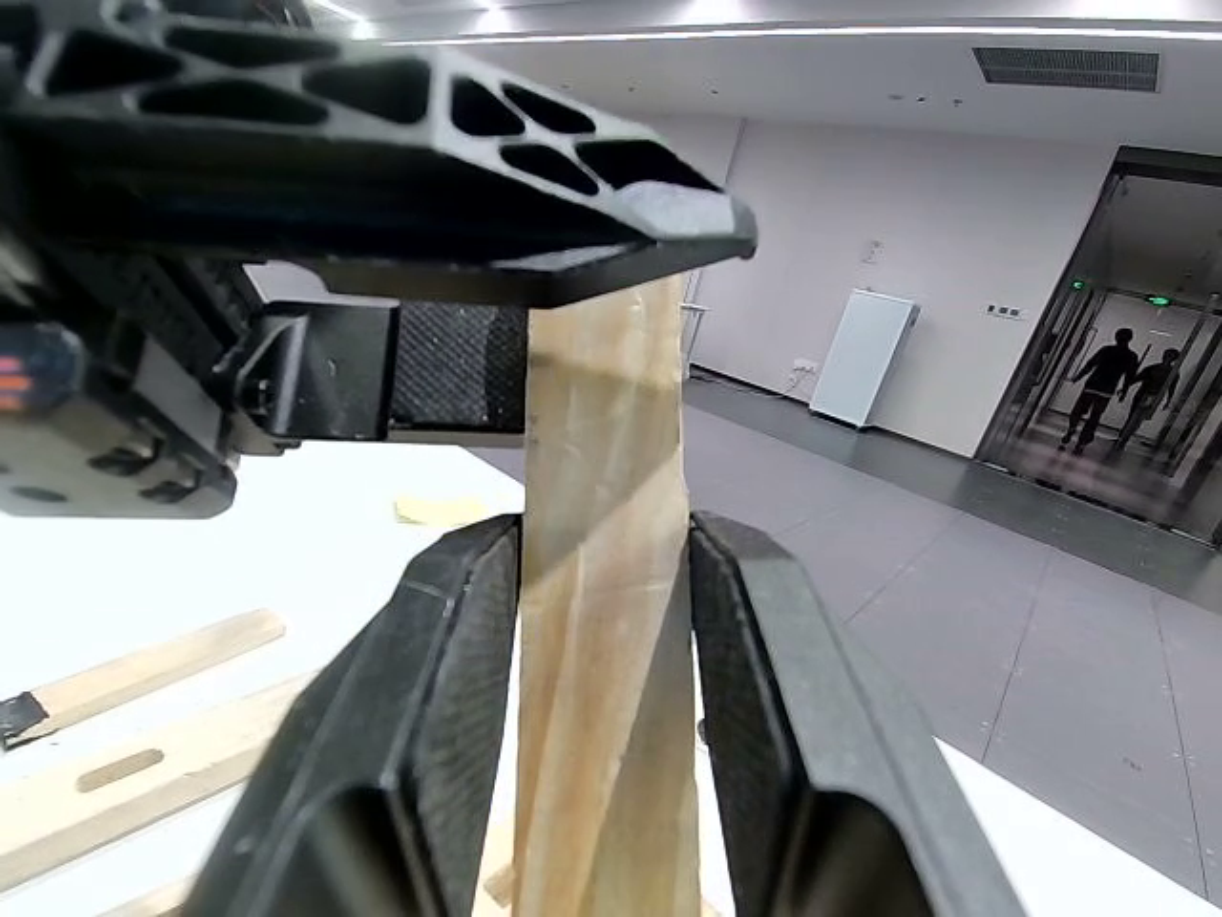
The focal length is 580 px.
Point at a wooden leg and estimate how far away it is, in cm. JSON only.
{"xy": [604, 845], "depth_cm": 9.0}
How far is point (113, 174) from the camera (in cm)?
6.2
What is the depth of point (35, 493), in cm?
8.5
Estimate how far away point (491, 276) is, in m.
0.068
